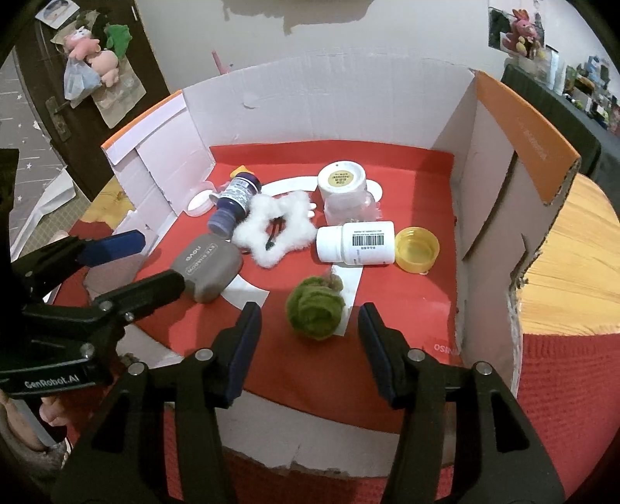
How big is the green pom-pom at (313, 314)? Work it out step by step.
Real span: about 3.4 cm
Edges: (310, 338), (319, 276)
Span in the image = sqrt((319 - 310)^2 + (338 - 276)^2) = 63 px
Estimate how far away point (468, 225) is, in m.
0.14
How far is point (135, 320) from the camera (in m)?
0.09
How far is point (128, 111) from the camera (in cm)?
88.7
